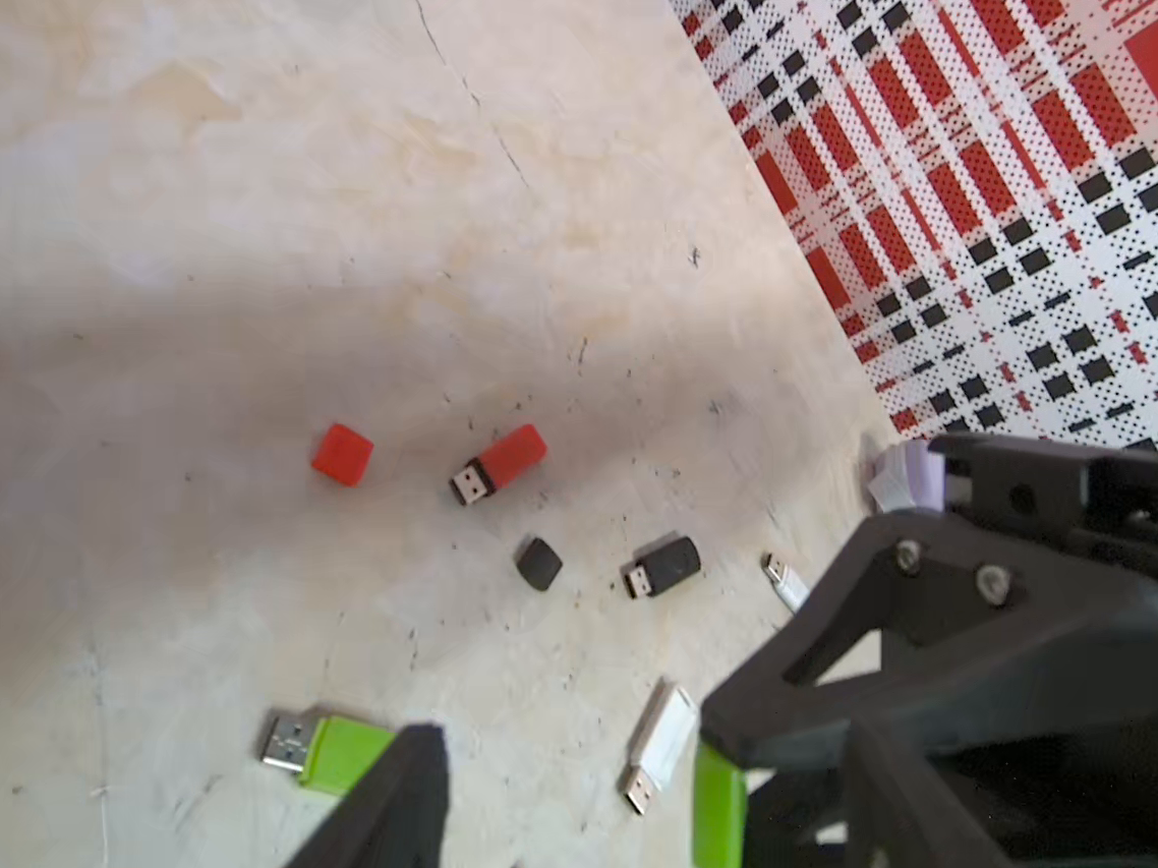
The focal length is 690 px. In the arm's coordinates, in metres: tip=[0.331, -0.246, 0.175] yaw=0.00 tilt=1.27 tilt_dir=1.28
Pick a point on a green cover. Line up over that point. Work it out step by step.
Green cover: at (715, 810)
Where the gripper would land: (237, 864)
Error right in the picture ~ 0.026 m
Error up in the picture ~ -0.003 m
Picture right, in the arm's axes = (cos(yaw), sin(yaw)) = (cos(0.00), sin(0.00)) = (1.000, 0.000)
Picture up, in the arm's axes = (-sin(yaw), cos(yaw)) = (0.000, 1.000)
Move = error right * picture right + error up * picture up = 0.026 * (1.000, 0.000) + (-0.003) * (0.000, 1.000) = (0.026, -0.003) m
Target = tip + move = (0.331, -0.246) + (0.026, -0.003) = (0.357, -0.249) m
Distance to move = sqrt(0.026**2 + (-0.003)**2) = 0.026 m
Lined up already (within 0.02 m)? 0.026 >= 0.02, so no
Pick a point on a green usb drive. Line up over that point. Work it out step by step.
Green usb drive: at (332, 747)
Where the gripper would land: (237, 864)
Error right in the picture ~ 0.016 m
Error up in the picture ~ 0.028 m
Picture right, in the arm's axes = (cos(yaw), sin(yaw)) = (cos(0.00), sin(0.00)) = (1.000, 0.000)
Picture up, in the arm's axes = (-sin(yaw), cos(yaw)) = (0.000, 1.000)
Move = error right * picture right + error up * picture up = 0.016 * (1.000, 0.000) + 0.028 * (0.000, 1.000) = (0.016, 0.028) m
Target = tip + move = (0.331, -0.246) + (0.016, 0.028) = (0.347, -0.218) m
Distance to move = sqrt(0.016**2 + 0.028**2) = 0.032 m
Lined up already (within 0.02 m)? 0.032 >= 0.02, so no
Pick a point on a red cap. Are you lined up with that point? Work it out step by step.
Red cap: at (342, 454)
Where the gripper would land: (237, 864)
Error right in the picture ~ -0.007 m, ignoring height (the point only appears right of the landing spot because of the viewpoint)
Error up in the picture ~ 0.117 m
Picture right, in the arm's axes = (cos(yaw), sin(yaw)) = (cos(0.00), sin(0.00)) = (1.000, 0.000)
Picture up, in the arm's axes = (-sin(yaw), cos(yaw)) = (0.000, 1.000)
Move = error right * picture right + error up * picture up = -0.007 * (1.000, 0.000) + 0.117 * (0.000, 1.000) = (-0.007, 0.117) m
Target = tip + move = (0.331, -0.246) + (-0.007, 0.117) = (0.324, -0.129) m
Distance to move = sqrt((-0.007)**2 + 0.117**2) = 0.117 m
Lined up (within 0.02 m)? 0.117 >= 0.02, so no
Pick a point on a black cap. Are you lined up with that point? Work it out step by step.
Black cap: at (537, 564)
Where the gripper would land: (237, 864)
Error right in the picture ~ 0.084 m
Error up in the picture ~ 0.105 m
Picture right, in the arm's axes = (cos(yaw), sin(yaw)) = (cos(0.00), sin(0.00)) = (1.000, 0.000)
Picture up, in the arm's axes = (-sin(yaw), cos(yaw)) = (0.000, 1.000)
Move = error right * picture right + error up * picture up = 0.084 * (1.000, 0.000) + 0.105 * (0.000, 1.000) = (0.084, 0.105) m
Target = tip + move = (0.331, -0.246) + (0.084, 0.105) = (0.415, -0.141) m
Distance to move = sqrt(0.084**2 + 0.105**2) = 0.134 m
Lined up (within 0.02 m)? 0.134 >= 0.02, so no
